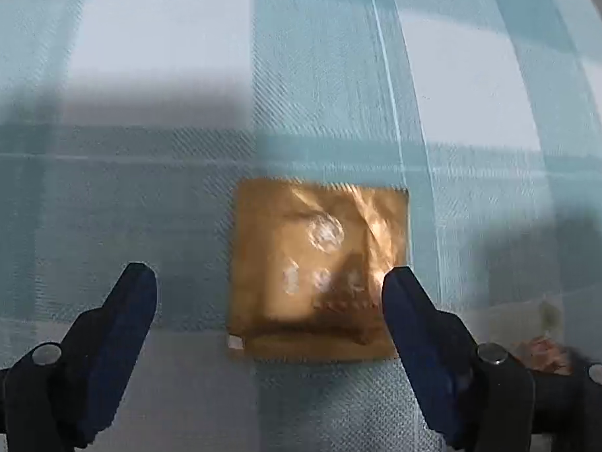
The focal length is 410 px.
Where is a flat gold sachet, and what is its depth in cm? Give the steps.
Location: (317, 267)
Endpoints: (310, 361), (323, 184)
Size in pixels = sqrt((323 - 310)^2 + (361 - 184)^2) = 177 px
True size: about 6.1 cm
Depth = focal length * true size / size in pixels = 410 * 6.1 / 177 = 14.1 cm
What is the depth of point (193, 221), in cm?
13.3
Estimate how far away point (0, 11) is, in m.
0.14
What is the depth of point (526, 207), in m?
0.16
